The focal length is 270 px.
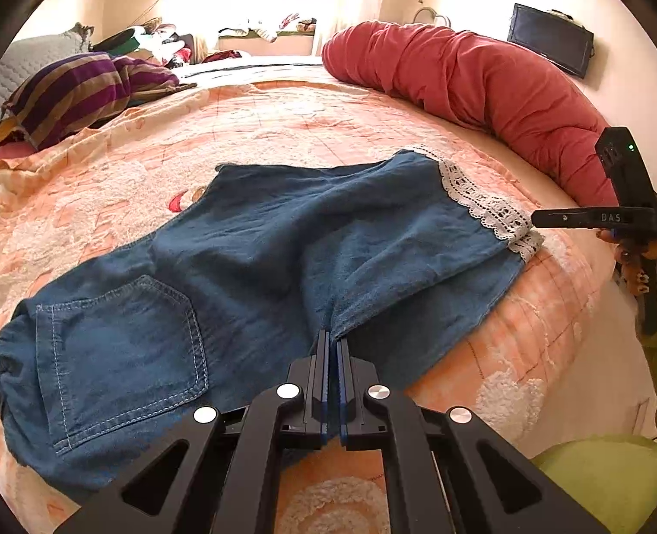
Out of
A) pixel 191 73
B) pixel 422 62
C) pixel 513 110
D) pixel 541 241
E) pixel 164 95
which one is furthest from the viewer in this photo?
pixel 191 73

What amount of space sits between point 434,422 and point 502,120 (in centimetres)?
72.6

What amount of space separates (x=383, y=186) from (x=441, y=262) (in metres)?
0.087

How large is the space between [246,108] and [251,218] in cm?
39.3

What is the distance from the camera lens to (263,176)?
0.238 metres

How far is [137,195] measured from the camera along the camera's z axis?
0.247 m

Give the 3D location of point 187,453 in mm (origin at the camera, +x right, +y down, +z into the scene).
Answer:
(-34, 45, 46)

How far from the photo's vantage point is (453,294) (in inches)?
6.76

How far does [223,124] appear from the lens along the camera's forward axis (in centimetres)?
38.8

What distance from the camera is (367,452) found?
0.358 feet

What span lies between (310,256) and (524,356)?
17.6 centimetres

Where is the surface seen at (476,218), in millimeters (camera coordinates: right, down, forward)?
(157, -52, 248)

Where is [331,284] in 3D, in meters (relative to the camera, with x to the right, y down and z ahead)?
(0.002, 0.010, 0.160)

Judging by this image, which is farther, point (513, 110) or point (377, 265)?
point (513, 110)

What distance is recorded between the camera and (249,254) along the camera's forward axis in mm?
157

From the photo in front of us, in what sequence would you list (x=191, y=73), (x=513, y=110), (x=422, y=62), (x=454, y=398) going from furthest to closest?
(x=191, y=73) → (x=422, y=62) → (x=513, y=110) → (x=454, y=398)

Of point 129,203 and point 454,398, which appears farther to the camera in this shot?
point 129,203

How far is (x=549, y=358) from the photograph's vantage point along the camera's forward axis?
15.1cm

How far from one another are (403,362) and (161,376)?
13.1 centimetres

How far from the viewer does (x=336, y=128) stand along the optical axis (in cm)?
41.6

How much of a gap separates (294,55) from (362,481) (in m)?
3.140

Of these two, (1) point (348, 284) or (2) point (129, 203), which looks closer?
(1) point (348, 284)

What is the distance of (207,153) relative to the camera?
31.5cm
